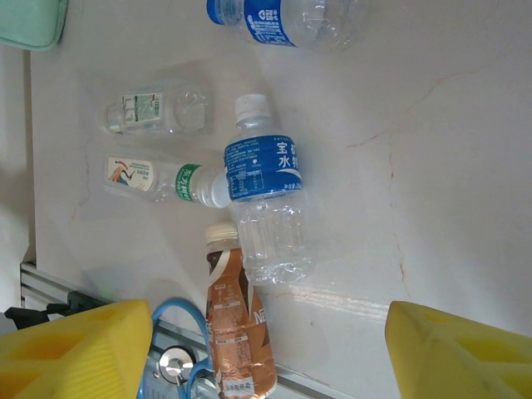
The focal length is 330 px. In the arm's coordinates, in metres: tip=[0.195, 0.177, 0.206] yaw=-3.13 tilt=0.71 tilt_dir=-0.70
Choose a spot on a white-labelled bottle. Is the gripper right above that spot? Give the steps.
White-labelled bottle: pixel (145, 174)
Where the gripper would land: (403, 237)
Offset right in the picture ≈ -0.240 m
Offset up in the picture ≈ 0.053 m
Picture right, in the arm's axes = (cos(yaw), sin(yaw)) = (cos(-3.13), sin(-3.13)) = (-1.000, -0.012)
Picture up, in the arm's axes = (-sin(yaw), cos(yaw)) = (0.012, -1.000)
Move = offset right · picture right + offset up · picture up = -0.240 · (-1.000, -0.012) + 0.053 · (0.012, -1.000) = (0.241, -0.050) m
New position = tip + move = (0.195, 0.177) + (0.241, -0.050) = (0.436, 0.127) m
Length of the move = √(0.241² + (-0.050)²) = 0.246 m
Lined up (within 0.02 m)? 0.246 ≥ 0.02, so no
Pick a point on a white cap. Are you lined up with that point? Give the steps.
White cap: pixel (250, 105)
Where the gripper would land: (403, 237)
Offset right in the picture ≈ -0.114 m
Offset up in the picture ≈ 0.107 m
Picture right, in the arm's axes = (cos(yaw), sin(yaw)) = (cos(-3.13), sin(-3.13)) = (-1.000, -0.012)
Picture up, in the arm's axes = (-sin(yaw), cos(yaw)) = (0.012, -1.000)
Move = offset right · picture right + offset up · picture up = -0.114 · (-1.000, -0.012) + 0.107 · (0.012, -1.000) = (0.115, -0.106) m
New position = tip + move = (0.195, 0.177) + (0.115, -0.106) = (0.310, 0.071) m
Length of the move = √(0.115² + (-0.106)²) = 0.156 m
Lined up (within 0.02 m)? 0.156 ≥ 0.02, so no
